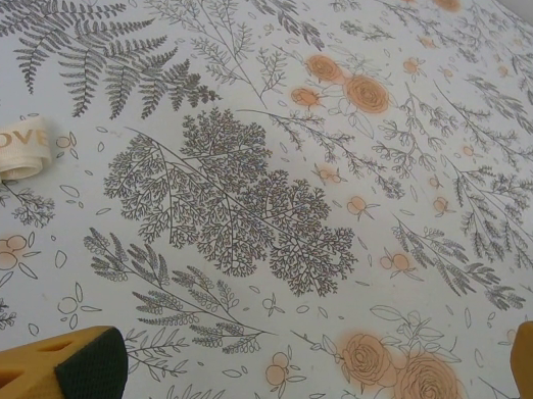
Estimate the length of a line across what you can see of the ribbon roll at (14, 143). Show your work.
Physical size ≈ 2.8 cm
Edges: (10, 124), (23, 178)
Size in pixels = √((23 - 10)² + (178 - 124)²) = 56 px
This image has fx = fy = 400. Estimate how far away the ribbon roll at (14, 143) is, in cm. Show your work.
Distance = focal length × physical size / size in pixels = 400 × 2.8 / 56 = 20.0 cm
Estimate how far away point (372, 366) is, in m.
0.23
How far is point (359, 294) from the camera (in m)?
0.24
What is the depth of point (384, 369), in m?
0.23
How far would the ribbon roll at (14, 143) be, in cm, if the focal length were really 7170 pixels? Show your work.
Distance = focal length × physical size / size in pixels = 7170 × 2.8 / 56 = 358.5 cm
